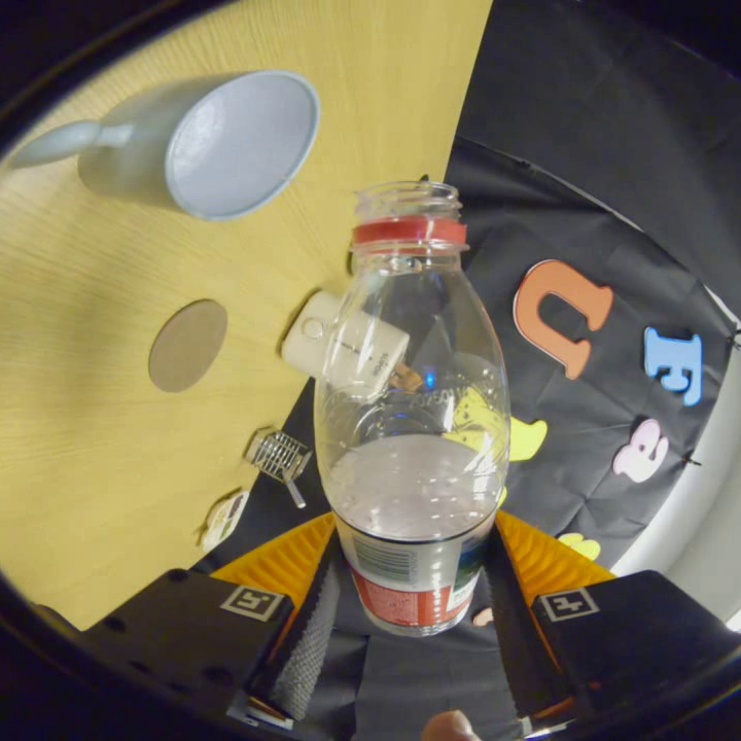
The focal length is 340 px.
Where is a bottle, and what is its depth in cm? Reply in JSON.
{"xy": [411, 402], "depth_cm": 8.8}
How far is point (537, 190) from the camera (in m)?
0.868
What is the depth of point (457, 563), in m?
0.101
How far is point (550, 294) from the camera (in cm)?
89.8
